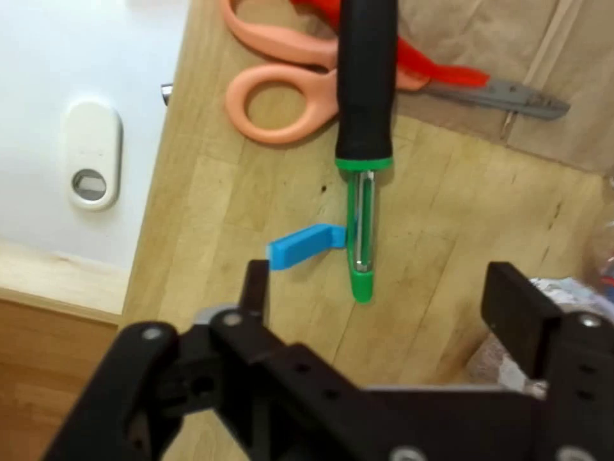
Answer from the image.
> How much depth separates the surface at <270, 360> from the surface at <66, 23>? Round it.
12 in.
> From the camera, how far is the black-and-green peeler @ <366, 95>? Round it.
9 in.
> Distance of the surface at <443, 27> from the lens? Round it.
10 in.
